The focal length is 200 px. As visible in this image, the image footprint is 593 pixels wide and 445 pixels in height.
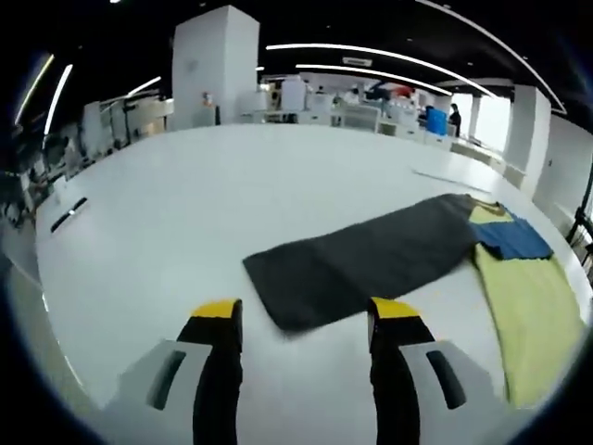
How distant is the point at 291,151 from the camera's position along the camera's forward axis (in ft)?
1.55

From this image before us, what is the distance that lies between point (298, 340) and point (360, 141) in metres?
0.68

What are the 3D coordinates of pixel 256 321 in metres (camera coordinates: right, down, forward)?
(-0.033, 0.071, 0.119)

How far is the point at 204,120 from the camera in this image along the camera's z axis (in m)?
2.09

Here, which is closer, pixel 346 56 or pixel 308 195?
pixel 308 195

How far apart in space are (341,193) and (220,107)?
2.52 m

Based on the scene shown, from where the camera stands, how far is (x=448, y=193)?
1.053 ft

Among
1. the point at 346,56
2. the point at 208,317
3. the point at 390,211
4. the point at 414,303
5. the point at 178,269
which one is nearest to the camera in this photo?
the point at 208,317

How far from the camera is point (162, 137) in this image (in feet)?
2.96

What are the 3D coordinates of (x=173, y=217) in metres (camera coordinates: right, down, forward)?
(-0.171, 0.000, 0.218)

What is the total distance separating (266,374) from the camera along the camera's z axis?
0.287 ft

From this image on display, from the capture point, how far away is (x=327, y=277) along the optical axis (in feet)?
0.51

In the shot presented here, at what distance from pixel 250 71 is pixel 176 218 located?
3.18m

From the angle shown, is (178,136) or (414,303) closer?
(414,303)

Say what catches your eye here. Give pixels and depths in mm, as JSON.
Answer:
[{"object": "white table", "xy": [167, 204], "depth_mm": 244}]

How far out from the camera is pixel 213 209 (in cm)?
23.5

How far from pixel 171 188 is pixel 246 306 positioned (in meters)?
0.28

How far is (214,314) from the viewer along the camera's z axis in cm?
8.5
